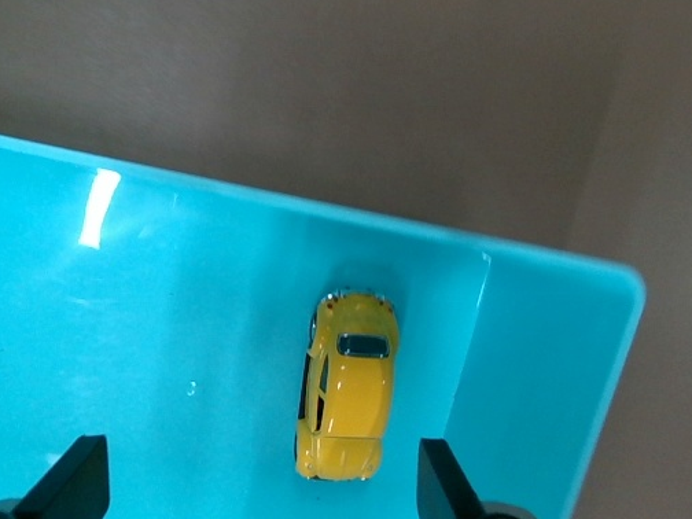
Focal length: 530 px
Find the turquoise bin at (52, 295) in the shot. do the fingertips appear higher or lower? lower
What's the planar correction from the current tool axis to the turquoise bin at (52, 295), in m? left 0.114 meters, up 0.030 meters
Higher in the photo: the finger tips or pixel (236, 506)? the finger tips
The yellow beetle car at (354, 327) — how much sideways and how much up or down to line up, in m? right 0.037 meters, up 0.016 meters
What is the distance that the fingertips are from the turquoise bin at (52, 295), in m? about 0.157 meters
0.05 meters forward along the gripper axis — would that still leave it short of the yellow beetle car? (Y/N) Y
